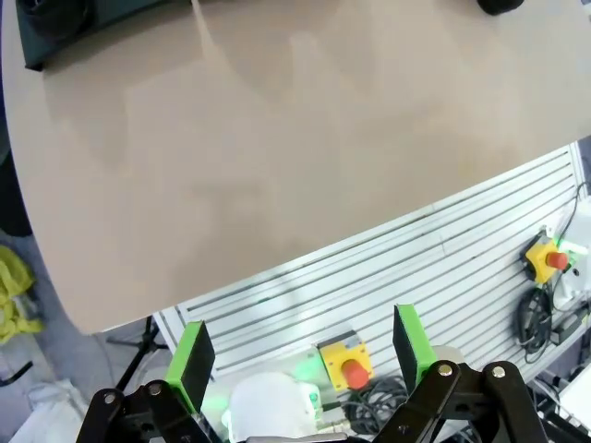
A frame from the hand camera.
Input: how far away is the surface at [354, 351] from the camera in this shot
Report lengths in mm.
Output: I'd estimate 533 millimetres.
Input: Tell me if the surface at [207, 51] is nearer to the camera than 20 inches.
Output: Yes.
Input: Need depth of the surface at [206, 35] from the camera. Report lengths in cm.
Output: Maybe 36.2 centimetres.
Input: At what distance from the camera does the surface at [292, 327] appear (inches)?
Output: That's 22.4 inches.
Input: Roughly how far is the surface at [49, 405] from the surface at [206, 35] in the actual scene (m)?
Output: My estimate is 1.733 metres.
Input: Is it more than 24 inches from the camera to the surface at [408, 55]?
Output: No.
